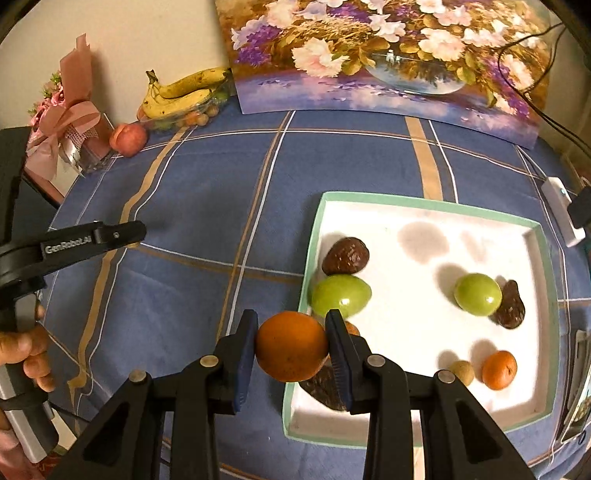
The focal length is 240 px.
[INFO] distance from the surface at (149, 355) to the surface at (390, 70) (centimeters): 51.2
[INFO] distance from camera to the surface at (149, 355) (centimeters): 21.0
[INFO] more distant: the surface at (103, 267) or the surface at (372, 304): surface at (103, 267)
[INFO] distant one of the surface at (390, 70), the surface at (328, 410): surface at (390, 70)
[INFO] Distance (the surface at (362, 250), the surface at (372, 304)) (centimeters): 5.2
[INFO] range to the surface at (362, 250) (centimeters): 20.6
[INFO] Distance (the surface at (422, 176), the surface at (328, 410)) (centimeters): 27.8
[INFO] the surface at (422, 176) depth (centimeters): 26.3
